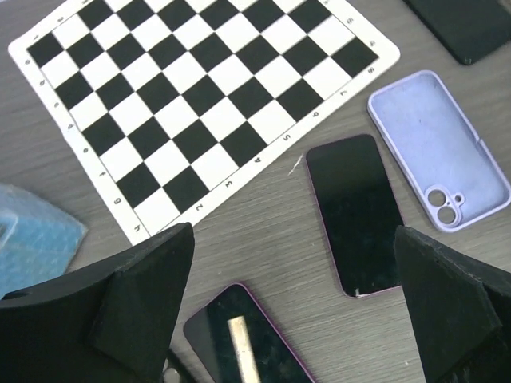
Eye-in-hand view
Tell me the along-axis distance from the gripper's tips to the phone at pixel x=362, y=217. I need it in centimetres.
10.3
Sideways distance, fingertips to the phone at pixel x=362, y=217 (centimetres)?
right 6.1
